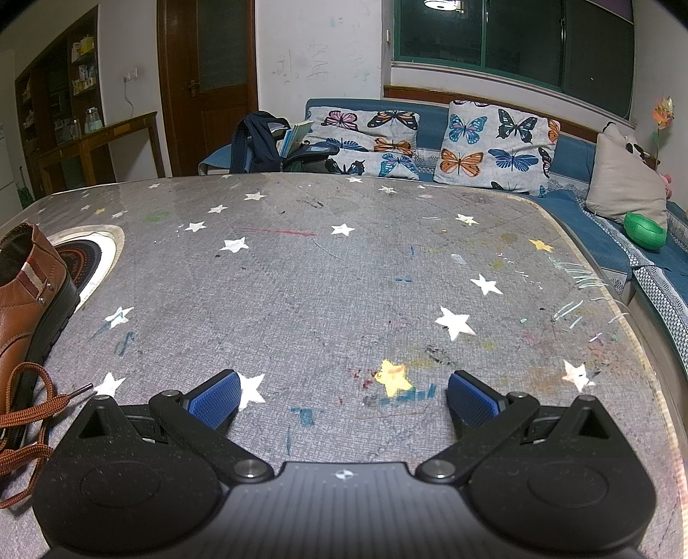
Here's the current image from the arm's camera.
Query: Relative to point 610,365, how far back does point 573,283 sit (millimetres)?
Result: 72
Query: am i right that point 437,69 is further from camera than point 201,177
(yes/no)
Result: Yes
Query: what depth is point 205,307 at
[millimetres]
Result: 200
